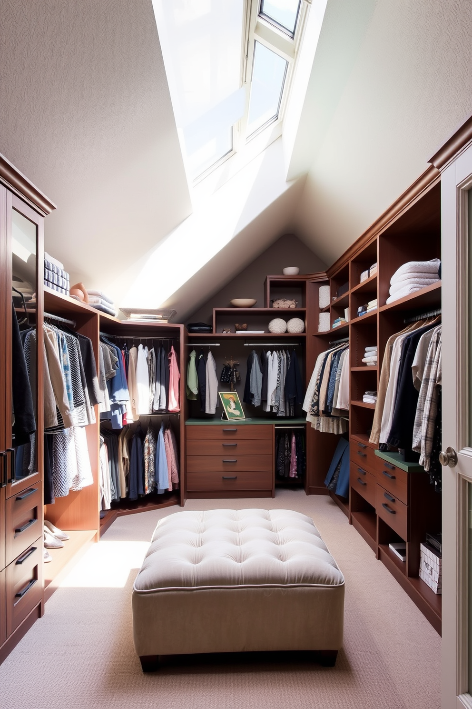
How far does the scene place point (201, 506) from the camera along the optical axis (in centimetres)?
374

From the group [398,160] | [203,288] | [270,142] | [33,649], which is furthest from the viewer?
[203,288]

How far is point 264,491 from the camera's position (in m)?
4.01

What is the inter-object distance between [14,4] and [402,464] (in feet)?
8.70

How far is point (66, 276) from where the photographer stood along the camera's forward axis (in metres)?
2.45

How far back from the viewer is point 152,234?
3.06 metres

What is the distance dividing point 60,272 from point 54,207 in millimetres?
438

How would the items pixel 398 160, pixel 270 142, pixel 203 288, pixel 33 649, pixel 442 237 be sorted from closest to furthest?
pixel 442 237
pixel 33 649
pixel 398 160
pixel 270 142
pixel 203 288

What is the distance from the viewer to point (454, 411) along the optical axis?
4.45ft

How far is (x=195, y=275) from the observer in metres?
3.58

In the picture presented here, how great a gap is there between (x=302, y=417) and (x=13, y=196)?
3.59 metres

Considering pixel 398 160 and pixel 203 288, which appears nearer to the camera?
pixel 398 160

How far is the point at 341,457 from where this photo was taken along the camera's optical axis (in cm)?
380

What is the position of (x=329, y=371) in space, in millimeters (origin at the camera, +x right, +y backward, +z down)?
(863, -3676, 161)

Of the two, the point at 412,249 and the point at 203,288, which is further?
the point at 203,288

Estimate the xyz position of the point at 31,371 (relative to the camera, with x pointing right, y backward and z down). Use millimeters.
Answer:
(-1016, -1969, 84)

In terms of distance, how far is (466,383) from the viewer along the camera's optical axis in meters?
1.31

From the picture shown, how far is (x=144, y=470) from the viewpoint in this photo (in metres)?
3.66

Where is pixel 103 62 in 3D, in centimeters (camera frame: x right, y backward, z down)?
(-55, -164, -121)

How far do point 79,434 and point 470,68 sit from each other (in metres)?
2.85

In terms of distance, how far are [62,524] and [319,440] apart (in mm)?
2510

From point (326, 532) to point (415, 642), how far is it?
1.31 metres

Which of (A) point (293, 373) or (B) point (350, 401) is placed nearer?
(B) point (350, 401)
